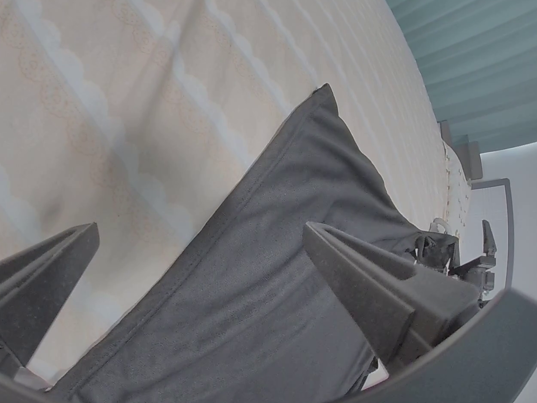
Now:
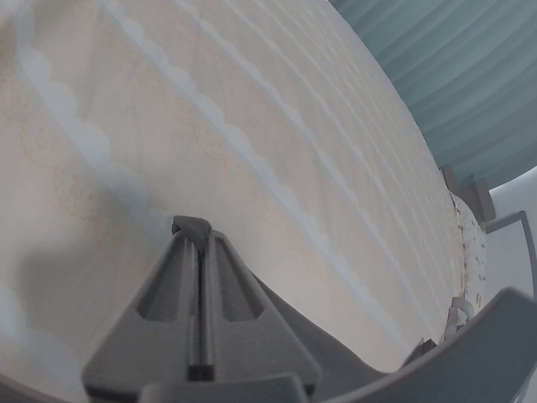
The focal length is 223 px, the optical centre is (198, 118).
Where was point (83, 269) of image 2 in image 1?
[268, 36]
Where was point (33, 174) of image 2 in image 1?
[247, 1]
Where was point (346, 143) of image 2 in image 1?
[356, 42]
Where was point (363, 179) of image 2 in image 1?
[365, 65]
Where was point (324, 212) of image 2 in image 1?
[343, 63]
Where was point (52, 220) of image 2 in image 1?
[256, 18]
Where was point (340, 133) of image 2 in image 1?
[352, 35]
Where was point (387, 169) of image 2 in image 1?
[383, 73]
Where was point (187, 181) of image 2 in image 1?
[292, 21]
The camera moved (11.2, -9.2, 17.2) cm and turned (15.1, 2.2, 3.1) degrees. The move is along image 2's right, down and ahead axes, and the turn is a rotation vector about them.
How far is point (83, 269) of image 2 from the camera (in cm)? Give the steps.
Match in image 1: (268, 36)
Lens distortion: too large to triangulate
Depth by eye ≈ 7.5 cm
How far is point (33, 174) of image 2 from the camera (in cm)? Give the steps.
Match in image 1: (247, 1)
Lens distortion: too large to triangulate
Depth by eye ≈ 8.3 cm
